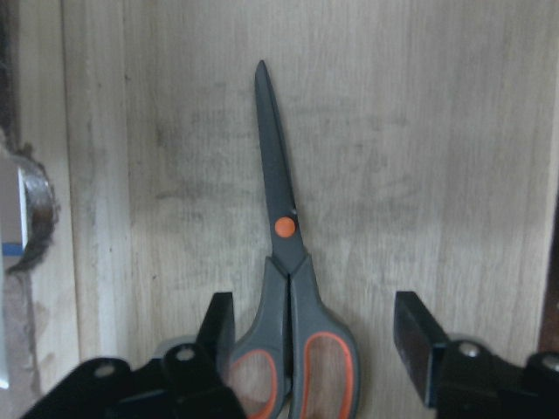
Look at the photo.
the scissors axial distance ahead of gripper (m) = 0.036
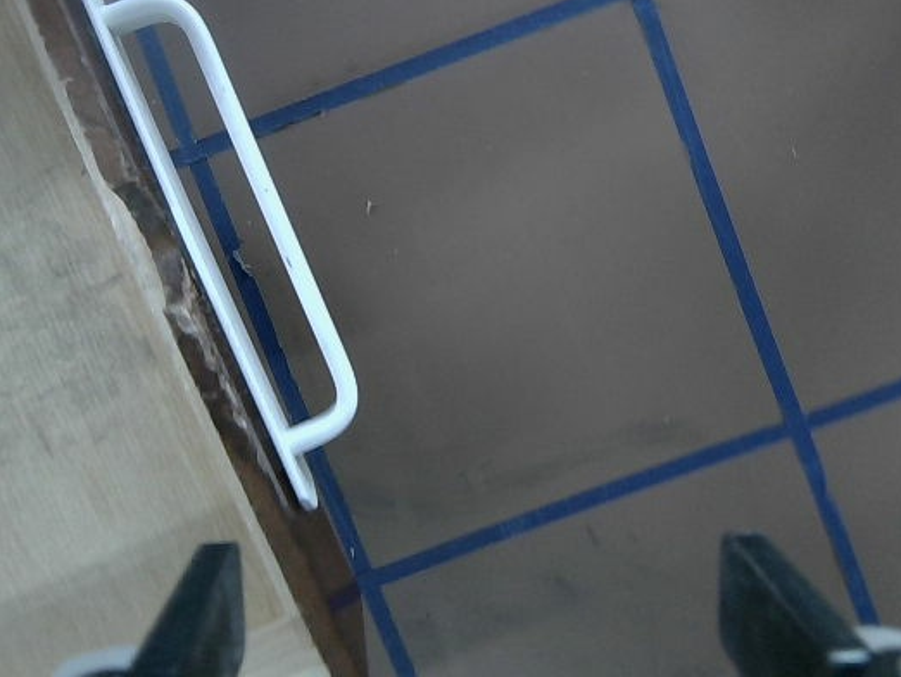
the white bar handle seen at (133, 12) axial distance ahead of gripper (m) = 0.115
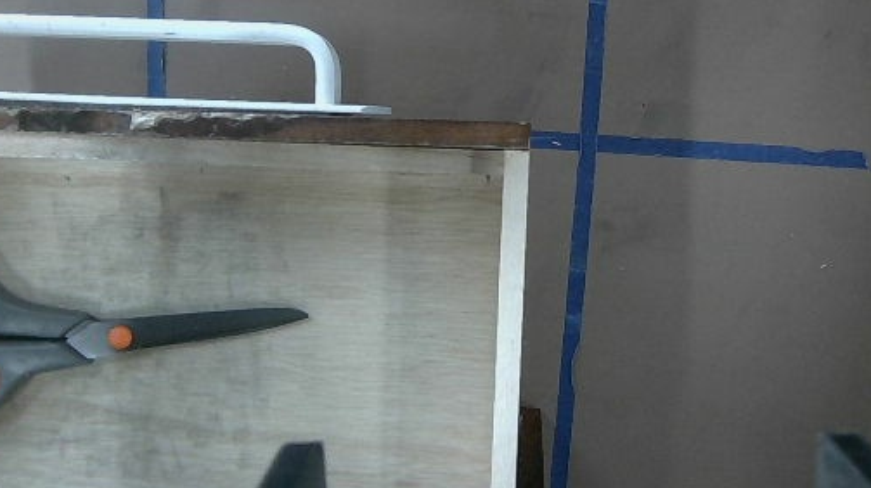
the scissors seen at (30, 340) axial distance ahead of gripper (m) = 0.175
